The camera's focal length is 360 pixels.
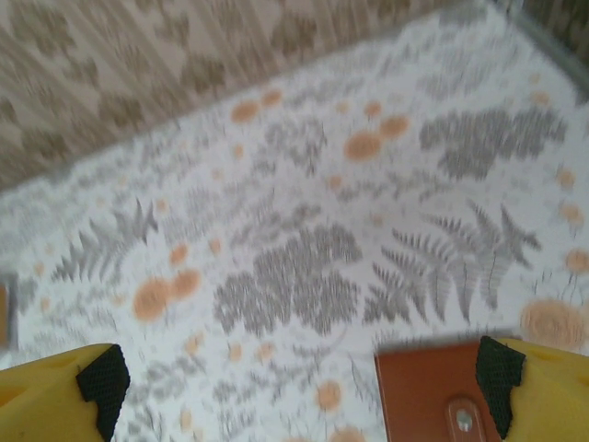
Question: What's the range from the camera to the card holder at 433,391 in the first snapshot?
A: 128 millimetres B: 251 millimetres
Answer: B: 251 millimetres

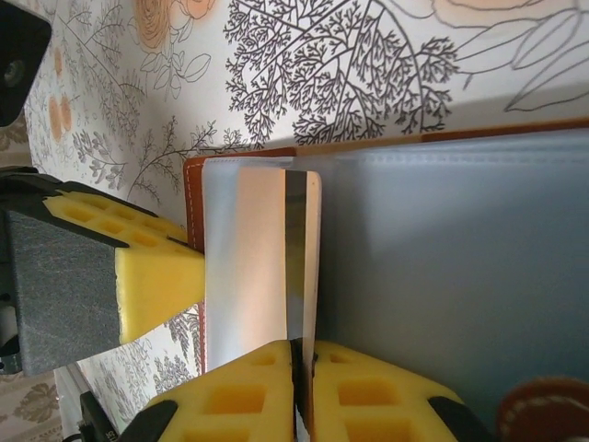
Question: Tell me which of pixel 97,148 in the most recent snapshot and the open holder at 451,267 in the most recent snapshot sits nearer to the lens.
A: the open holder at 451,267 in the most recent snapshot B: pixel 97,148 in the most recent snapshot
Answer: A: the open holder at 451,267 in the most recent snapshot

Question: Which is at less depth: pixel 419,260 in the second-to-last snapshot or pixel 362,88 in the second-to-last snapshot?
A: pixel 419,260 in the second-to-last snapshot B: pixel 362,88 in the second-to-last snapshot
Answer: A: pixel 419,260 in the second-to-last snapshot

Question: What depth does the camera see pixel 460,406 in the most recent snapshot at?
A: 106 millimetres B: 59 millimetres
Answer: B: 59 millimetres

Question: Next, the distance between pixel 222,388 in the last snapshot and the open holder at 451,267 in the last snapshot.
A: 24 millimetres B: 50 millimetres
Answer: B: 50 millimetres

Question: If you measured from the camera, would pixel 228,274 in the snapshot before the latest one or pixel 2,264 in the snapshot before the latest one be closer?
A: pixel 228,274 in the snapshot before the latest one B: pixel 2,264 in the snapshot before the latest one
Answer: A: pixel 228,274 in the snapshot before the latest one

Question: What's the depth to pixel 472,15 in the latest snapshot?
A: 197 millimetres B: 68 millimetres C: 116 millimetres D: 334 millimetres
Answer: B: 68 millimetres

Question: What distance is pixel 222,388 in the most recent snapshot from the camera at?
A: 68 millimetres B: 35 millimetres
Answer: A: 68 millimetres

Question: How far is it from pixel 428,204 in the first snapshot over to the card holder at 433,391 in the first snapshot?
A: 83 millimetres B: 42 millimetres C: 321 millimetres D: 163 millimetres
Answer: D: 163 millimetres

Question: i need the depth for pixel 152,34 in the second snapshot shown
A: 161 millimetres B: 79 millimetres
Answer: A: 161 millimetres

